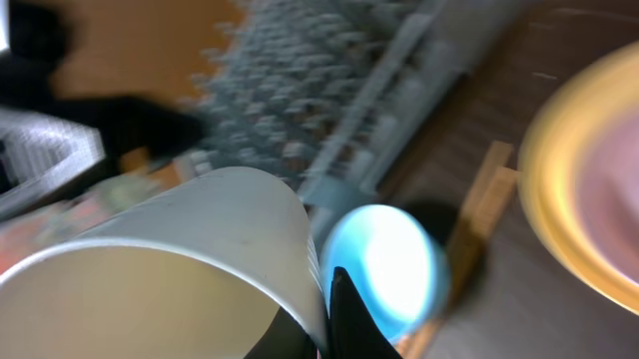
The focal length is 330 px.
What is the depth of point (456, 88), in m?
0.316
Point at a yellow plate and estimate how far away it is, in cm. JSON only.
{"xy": [591, 104], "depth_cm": 23.3}
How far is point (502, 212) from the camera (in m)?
0.268
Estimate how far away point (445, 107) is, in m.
0.322
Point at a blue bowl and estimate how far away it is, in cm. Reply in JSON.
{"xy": [380, 244], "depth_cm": 33.7}
